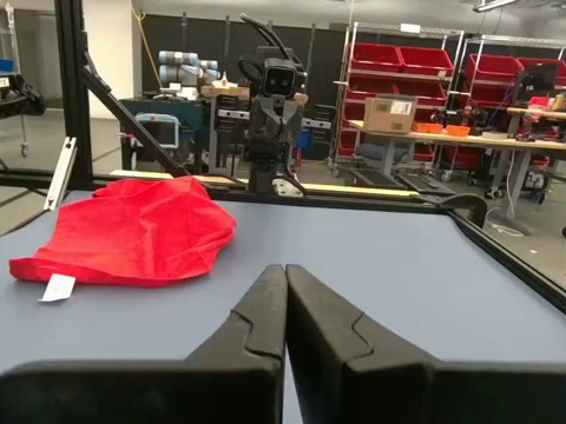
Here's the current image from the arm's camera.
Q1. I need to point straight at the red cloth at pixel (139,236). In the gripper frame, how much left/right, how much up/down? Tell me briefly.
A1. It's 0.158 m left and 0.147 m down.

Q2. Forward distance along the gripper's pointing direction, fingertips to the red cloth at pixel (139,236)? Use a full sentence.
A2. In the pointing direction, the distance still to close between the jaws and the red cloth at pixel (139,236) is 0.361 m.

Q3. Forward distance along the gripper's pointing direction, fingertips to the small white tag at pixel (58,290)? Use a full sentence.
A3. In the pointing direction, the distance still to close between the jaws and the small white tag at pixel (58,290) is 0.258 m.

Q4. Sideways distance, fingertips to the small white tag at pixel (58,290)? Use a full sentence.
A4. The side-to-side move that centers the gripper on the small white tag at pixel (58,290) is 0.220 m left.

